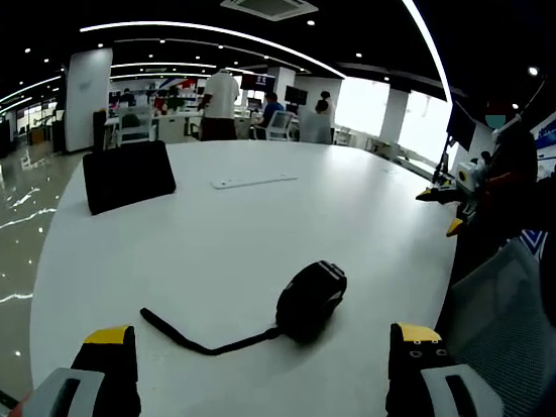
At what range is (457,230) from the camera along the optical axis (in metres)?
0.37

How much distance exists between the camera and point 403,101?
4.71 metres

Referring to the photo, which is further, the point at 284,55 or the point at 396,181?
the point at 284,55

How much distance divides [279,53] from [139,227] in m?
6.53

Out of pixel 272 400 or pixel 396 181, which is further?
pixel 396 181

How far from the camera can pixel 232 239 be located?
0.37 m

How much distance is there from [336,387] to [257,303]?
0.489ft

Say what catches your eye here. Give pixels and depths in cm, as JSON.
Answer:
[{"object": "tape measure", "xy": [310, 297], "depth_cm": 20.5}]

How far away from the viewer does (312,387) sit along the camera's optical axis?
16.7cm

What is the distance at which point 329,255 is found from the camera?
38.0 centimetres

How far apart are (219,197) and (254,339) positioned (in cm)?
36.7

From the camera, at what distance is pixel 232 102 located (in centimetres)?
273.0

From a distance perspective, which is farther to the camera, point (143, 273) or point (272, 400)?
point (143, 273)

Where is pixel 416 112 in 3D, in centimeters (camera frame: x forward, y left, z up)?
(453.3, -375.5, 268.6)

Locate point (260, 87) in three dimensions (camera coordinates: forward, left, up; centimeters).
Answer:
(395.1, 34.1, 253.0)

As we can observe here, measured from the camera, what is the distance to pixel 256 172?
28.72 inches

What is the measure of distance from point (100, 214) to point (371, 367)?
56.4 centimetres

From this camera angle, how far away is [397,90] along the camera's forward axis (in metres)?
4.76
